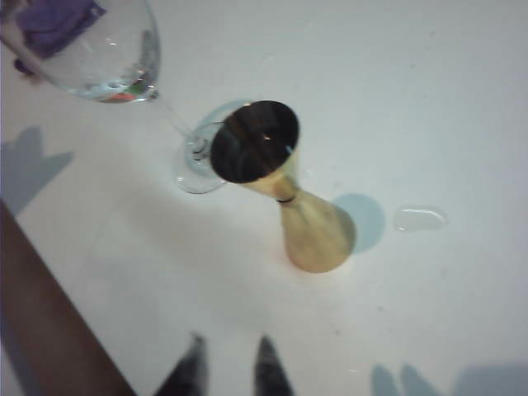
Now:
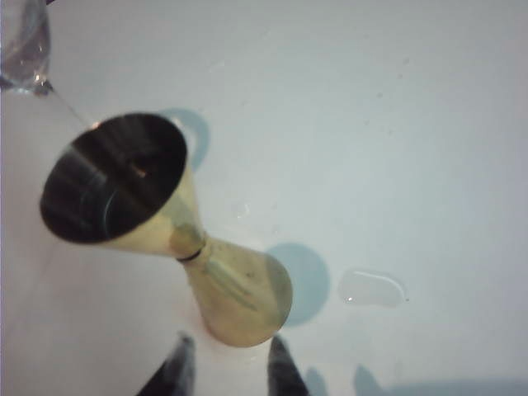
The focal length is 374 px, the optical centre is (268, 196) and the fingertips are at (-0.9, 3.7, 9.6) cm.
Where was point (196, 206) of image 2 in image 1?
[298, 163]
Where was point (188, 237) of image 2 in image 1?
[289, 184]
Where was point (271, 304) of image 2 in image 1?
[341, 237]
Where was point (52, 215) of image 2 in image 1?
[215, 164]
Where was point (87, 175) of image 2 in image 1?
[232, 140]
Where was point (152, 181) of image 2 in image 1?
[270, 145]
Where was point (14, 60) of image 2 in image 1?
[138, 79]
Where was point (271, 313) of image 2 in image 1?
[342, 244]
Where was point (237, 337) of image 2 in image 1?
[315, 265]
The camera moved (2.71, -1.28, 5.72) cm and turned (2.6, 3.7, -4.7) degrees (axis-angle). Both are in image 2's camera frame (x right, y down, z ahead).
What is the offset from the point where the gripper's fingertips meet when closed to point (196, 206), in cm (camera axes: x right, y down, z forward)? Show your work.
Same point in image 1: (298, 163)
Lens distortion: small
Without the rotation = (298, 163) rotated by (-2.6, -3.7, 4.7) degrees = (276, 182)
Disparity in x = 276 - 196 = 80 px
Pixels from centre = 276 - 268 = 8 px
Depth = (focal length · move right - pixels from centre · move ahead) / disparity = (374 · 2.71 - 8 · 5.72) / 80 = (1013.54 - 45.76) / 80 = 967.78 / 80 = 12.1 cm
Right of the camera = (x - centre x) · depth / focal length = (196 - 268) · 12.1 / 374 = -2.3 cm
Down from the camera = (y - centre y) · depth / focal length = (206 - 196) · 12.1 / 374 = 0.3 cm
Offset = (right, down, depth) - fingertips = (-2.3, 0.3, 12.1) - (-0.9, 3.7, 9.6) = (-1.4, -3.4, 2.5) cm
Would the fingertips close on that exact spot? no
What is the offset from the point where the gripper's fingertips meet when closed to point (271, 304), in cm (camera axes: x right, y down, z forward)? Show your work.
Same point in image 1: (341, 237)
Lens distortion: small
Without the rotation = (341, 237) rotated by (-2.6, -3.7, 4.7) degrees = (312, 259)
Disparity in y = 259 - 304 = -45 px
Pixels from centre = 259 - 196 = 63 px
Depth = (focal length · move down - pixels from centre · move ahead) / disparity = (374 · (-1.28) - 63 · 5.72) / (-45) = (-478.72 - 360.36) / (-45) = -839.08 / (-45) = 18.6 cm
Right of the camera = (x - centre x) · depth / focal length = (271 - 268) · 18.6 / 374 = 0.1 cm
Down from the camera = (y - centre y) · depth / focal length = (304 - 196) · 18.6 / 374 = 5.4 cm
Offset = (right, down, depth) - fingertips = (0.1, 5.4, 18.6) - (-0.9, 3.7, 9.6) = (1.0, 1.7, 9.0) cm
Would the fingertips close on that exact spot? no
